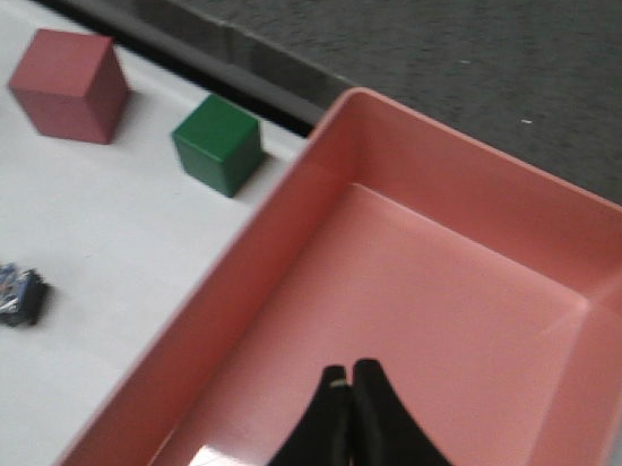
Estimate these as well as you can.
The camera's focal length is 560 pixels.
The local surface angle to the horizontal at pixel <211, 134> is 1°.
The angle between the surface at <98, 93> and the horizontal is 90°.
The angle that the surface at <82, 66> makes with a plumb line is 89°.
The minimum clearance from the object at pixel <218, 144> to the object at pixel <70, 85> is 6.7 centimeters.
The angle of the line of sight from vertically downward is 29°.
